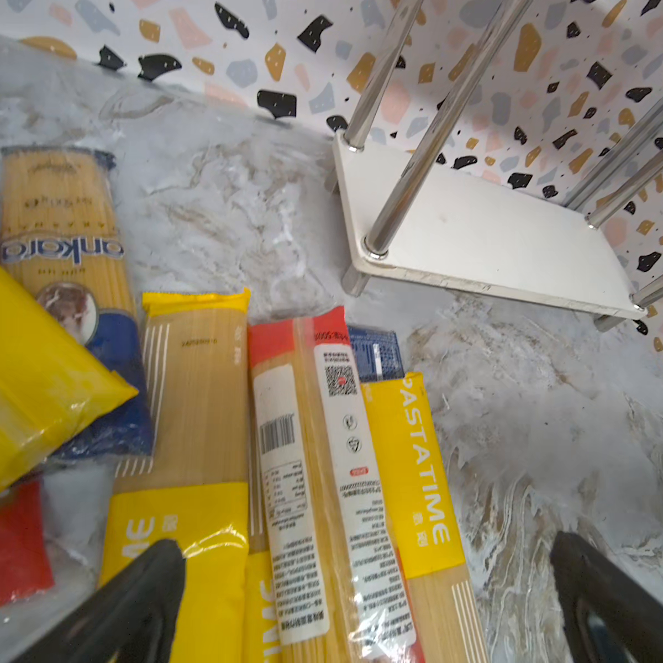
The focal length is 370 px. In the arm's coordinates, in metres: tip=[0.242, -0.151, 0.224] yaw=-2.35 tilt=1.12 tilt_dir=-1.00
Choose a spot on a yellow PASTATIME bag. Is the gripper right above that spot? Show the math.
Yellow PASTATIME bag: at (198, 516)
Where the gripper would land: (244, 602)
Gap right in the image ≈ -0.037 m
Gap up in the image ≈ 0.043 m
Image right, in the arm's axes = (cos(yaw), sin(yaw)) = (cos(-2.35), sin(-2.35)) = (-0.703, -0.711)
Image up, in the arm's axes = (-sin(yaw), cos(yaw)) = (0.711, -0.703)
Move = gap right × image right + gap up × image up = -0.037 × (-0.703, -0.711) + 0.043 × (0.711, -0.703) = (0.057, -0.004) m
Goal = tip + move = (0.242, -0.151) + (0.057, -0.004) = (0.299, -0.155) m
Distance to move = √(0.057² + (-0.004)²) = 0.057 m
Lined up (within 0.02 m)? 0.057 ≥ 0.02, so no
